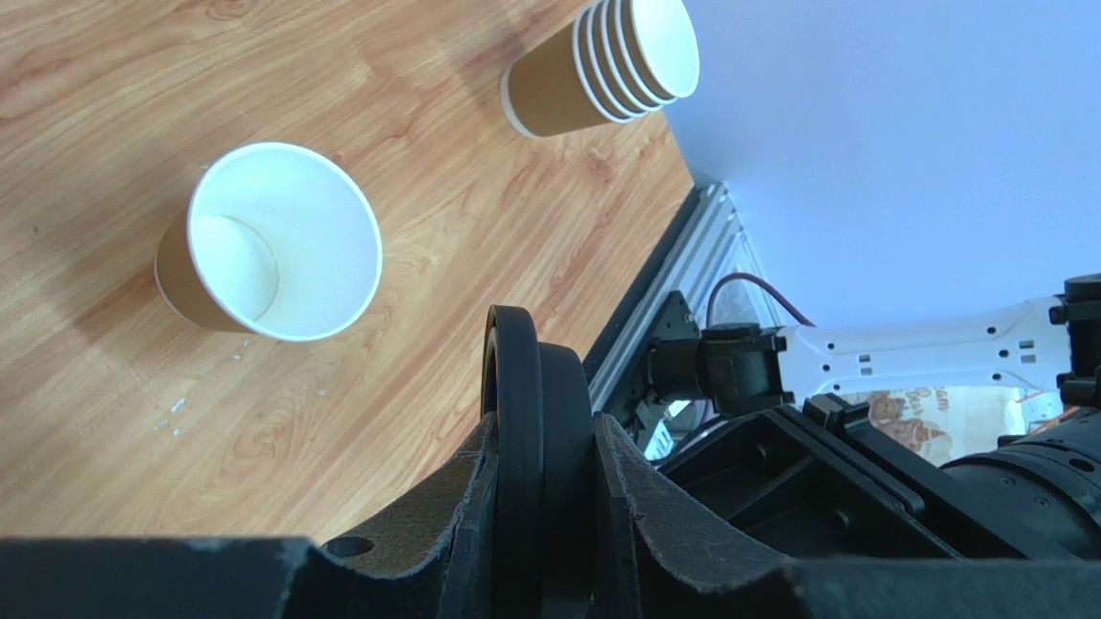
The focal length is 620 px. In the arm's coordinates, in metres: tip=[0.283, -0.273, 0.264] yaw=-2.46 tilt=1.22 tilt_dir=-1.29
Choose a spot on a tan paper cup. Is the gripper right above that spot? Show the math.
Tan paper cup: pixel (269, 243)
Where the gripper would land: (190, 438)
Offset right in the picture ≈ 0.024 m
Offset up in the picture ≈ 0.109 m
Picture right, in the arm's axes = (cos(yaw), sin(yaw)) = (cos(-2.46), sin(-2.46)) = (-0.777, -0.630)
Picture up, in the arm's axes = (-sin(yaw), cos(yaw)) = (0.630, -0.777)
Move = offset right * picture right + offset up * picture up = 0.024 * (-0.777, -0.630) + 0.109 * (0.630, -0.777) = (0.050, -0.100) m
New position = tip + move = (0.283, -0.273) + (0.050, -0.100) = (0.333, -0.373) m
Distance to move = sqrt(0.050^2 + (-0.100)^2) = 0.112 m
Lined up (within 0.02 m)? 0.112 >= 0.02, so no
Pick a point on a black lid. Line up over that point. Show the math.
Black lid: pixel (543, 486)
Where the gripper would land: (190, 438)
Offset right in the picture ≈ -0.023 m, after correcting for the viewing angle (in raw pixels, the point is right of the landing spot)
Offset up in the picture ≈ -0.012 m
Picture right, in the arm's axes = (cos(yaw), sin(yaw)) = (cos(-2.46), sin(-2.46)) = (-0.777, -0.630)
Picture up, in the arm's axes = (-sin(yaw), cos(yaw)) = (0.630, -0.777)
Move = offset right * picture right + offset up * picture up = -0.023 * (-0.777, -0.630) + (-0.012) * (0.630, -0.777) = (0.010, 0.024) m
New position = tip + move = (0.283, -0.273) + (0.010, 0.024) = (0.293, -0.249) m
Distance to move = sqrt(0.010^2 + 0.024^2) = 0.026 m
Lined up already (within 0.02 m)? 0.026 >= 0.02, so no
